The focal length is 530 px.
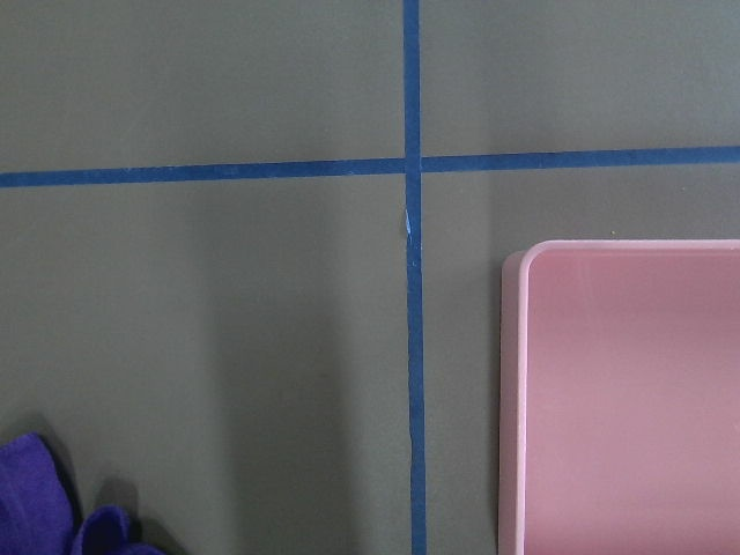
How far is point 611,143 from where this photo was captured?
33.9 centimetres

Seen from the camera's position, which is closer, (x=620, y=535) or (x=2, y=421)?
(x=620, y=535)

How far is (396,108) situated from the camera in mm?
347

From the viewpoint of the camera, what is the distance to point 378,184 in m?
0.352

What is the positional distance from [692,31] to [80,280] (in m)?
0.433

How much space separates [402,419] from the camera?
0.365 meters

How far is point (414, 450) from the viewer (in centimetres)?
36.7

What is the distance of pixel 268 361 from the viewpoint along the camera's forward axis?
369 mm

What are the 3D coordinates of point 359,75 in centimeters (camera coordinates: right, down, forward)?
(-0.8, -13.0, 34.7)

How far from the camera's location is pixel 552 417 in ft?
1.164

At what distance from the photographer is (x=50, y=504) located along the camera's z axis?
36.7 cm

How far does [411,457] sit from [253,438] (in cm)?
11.0

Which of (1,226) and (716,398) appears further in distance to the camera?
(1,226)

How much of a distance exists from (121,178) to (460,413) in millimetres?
280

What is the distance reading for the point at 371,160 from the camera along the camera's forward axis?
1.152 feet

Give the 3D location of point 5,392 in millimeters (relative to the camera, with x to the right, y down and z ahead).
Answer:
(-265, 84, 385)

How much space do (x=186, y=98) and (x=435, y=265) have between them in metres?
0.199

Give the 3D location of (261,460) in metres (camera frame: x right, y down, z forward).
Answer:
(-0.077, 0.130, 0.375)

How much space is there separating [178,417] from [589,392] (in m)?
0.281

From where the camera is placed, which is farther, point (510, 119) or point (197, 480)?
point (197, 480)

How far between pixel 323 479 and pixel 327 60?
283 mm
